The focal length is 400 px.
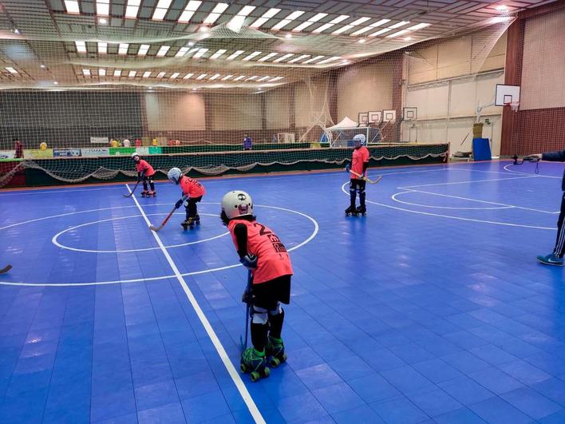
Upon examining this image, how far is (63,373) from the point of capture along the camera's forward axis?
12.2 feet

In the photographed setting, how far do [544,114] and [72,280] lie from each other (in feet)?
86.8

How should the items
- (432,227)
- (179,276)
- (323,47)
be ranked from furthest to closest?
(323,47), (432,227), (179,276)

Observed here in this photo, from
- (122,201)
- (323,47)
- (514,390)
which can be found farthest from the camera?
(323,47)

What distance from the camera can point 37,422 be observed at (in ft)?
10.0

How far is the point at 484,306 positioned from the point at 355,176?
5.70 metres

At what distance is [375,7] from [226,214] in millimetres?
19513

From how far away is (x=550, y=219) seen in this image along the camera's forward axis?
371 inches

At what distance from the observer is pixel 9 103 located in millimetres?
35156

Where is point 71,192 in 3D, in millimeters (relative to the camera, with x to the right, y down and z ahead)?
(-8375, -792, 15914)

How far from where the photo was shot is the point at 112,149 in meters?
25.7

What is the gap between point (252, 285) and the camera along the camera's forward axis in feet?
11.8

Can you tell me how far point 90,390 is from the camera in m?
3.45

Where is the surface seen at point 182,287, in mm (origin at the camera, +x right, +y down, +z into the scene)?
(-1451, 1087, 5812)

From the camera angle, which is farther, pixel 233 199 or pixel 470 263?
pixel 470 263

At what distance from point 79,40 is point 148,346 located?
16.1 m

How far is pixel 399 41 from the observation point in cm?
2438

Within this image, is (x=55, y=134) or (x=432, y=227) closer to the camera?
(x=432, y=227)

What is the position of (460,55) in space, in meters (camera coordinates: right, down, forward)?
(12.05, -10.57, 27.11)

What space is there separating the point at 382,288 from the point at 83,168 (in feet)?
54.0

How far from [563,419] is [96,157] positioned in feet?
61.8

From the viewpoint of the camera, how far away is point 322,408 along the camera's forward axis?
3.18 meters

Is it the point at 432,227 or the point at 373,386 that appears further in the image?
the point at 432,227
